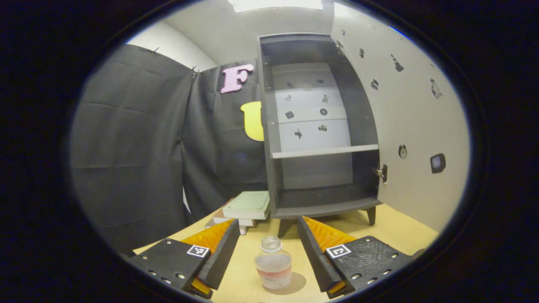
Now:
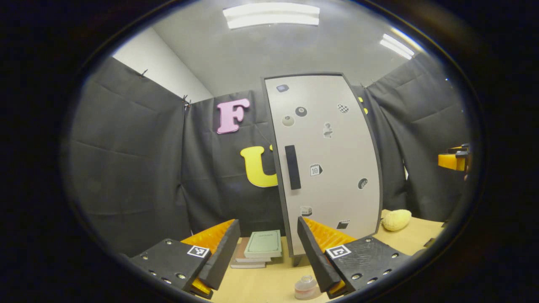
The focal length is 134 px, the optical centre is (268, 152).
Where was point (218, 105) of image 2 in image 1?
[223, 70]
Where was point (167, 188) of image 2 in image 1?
[166, 143]
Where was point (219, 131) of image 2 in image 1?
[222, 91]
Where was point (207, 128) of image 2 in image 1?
[212, 90]
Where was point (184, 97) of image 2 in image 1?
[193, 68]
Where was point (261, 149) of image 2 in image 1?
[261, 104]
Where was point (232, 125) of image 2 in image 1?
[235, 85]
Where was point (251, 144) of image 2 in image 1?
[252, 100]
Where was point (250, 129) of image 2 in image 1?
[252, 88]
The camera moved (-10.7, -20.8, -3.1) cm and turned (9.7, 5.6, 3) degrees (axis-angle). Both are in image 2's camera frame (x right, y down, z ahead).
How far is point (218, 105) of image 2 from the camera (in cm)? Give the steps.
Match in image 1: (223, 70)
Lens distortion: too large to triangulate
Estimated depth ~ 120.5 cm
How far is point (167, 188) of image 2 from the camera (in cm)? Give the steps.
Match in image 1: (166, 143)
Lens distortion: too large to triangulate
Estimated depth ~ 75.3 cm
